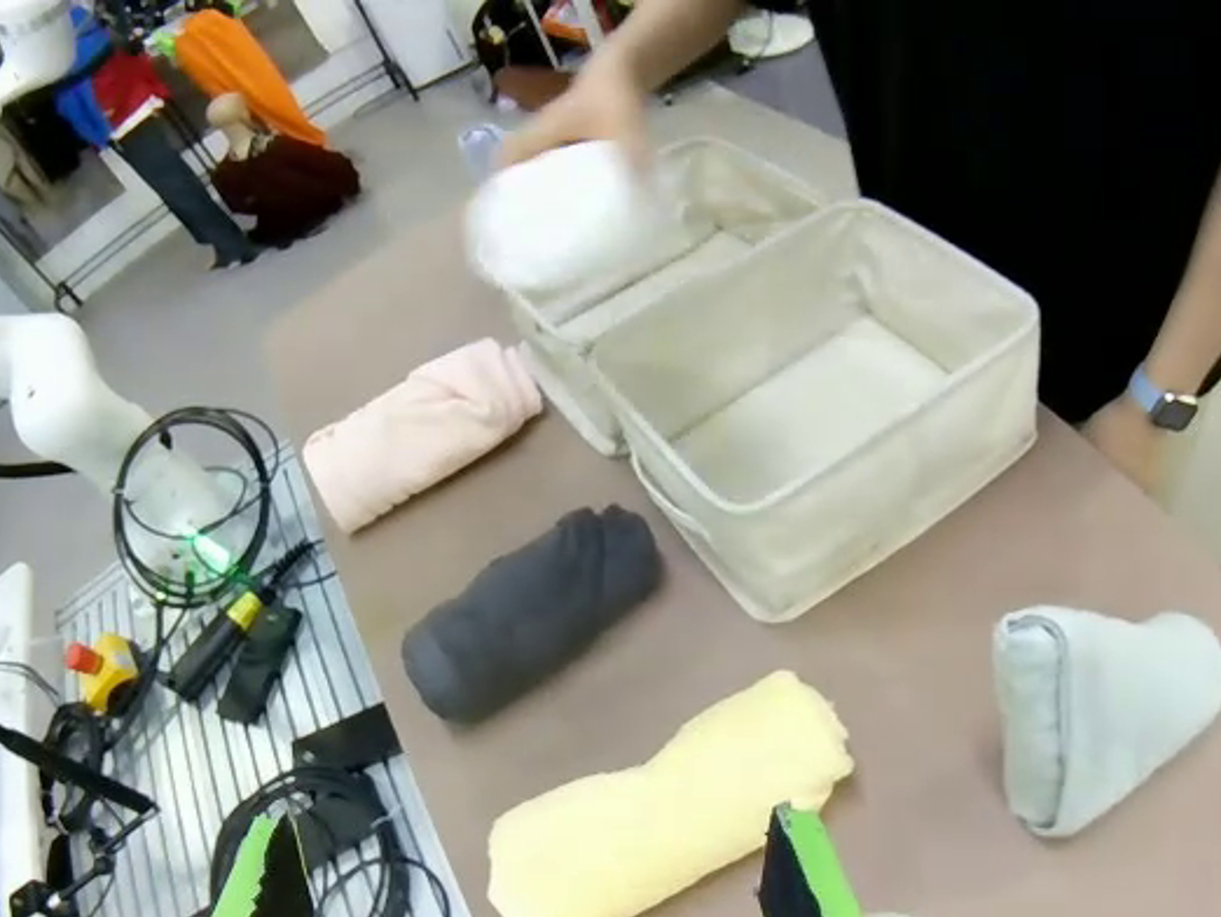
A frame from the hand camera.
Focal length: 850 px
**wondering how long the yellow roll at (670, 808) is
A) 11 cm B) 24 cm C) 7 cm D) 16 cm**
B

**Along the viewing direction, how far away is the yellow roll at (670, 808)?
A) 49 cm B) 27 cm**
A

**Which object has the greater depth, the teal cone or the grey roll at (529, 614)?
A) the teal cone B) the grey roll**
B

